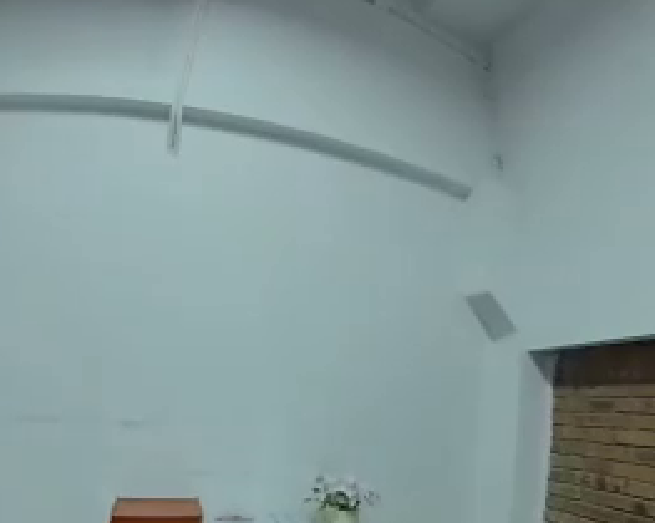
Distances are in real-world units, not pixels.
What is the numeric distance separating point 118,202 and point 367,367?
3.361ft

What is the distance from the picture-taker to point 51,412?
0.895 metres

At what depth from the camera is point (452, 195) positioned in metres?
1.755

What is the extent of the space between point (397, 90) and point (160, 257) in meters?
1.257

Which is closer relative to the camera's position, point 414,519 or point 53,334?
point 53,334

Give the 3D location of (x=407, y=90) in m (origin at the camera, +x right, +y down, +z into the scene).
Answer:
(0.356, -0.788, 1.780)

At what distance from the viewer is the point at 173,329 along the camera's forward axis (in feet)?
3.666

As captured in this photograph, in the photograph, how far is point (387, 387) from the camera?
1.325 meters

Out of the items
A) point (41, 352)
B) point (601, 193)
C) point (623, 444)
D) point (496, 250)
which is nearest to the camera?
point (41, 352)

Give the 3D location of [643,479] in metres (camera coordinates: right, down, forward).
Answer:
(1.127, 0.640, 0.942)

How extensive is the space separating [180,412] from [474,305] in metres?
1.240

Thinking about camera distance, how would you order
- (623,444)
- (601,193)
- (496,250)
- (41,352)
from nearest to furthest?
(41,352) → (623,444) → (601,193) → (496,250)

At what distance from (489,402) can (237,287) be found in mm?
1129

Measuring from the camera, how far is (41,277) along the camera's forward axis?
1.024 meters

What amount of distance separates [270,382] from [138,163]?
2.882 ft

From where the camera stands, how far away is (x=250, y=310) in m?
1.231

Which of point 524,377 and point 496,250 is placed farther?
point 496,250

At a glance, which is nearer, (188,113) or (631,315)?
(631,315)

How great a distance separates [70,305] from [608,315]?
1.773 m

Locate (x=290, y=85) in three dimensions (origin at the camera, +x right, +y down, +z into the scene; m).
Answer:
(-0.137, -0.698, 1.539)

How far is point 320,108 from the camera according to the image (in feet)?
5.090

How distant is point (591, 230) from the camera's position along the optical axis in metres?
1.327

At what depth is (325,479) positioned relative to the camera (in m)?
0.938
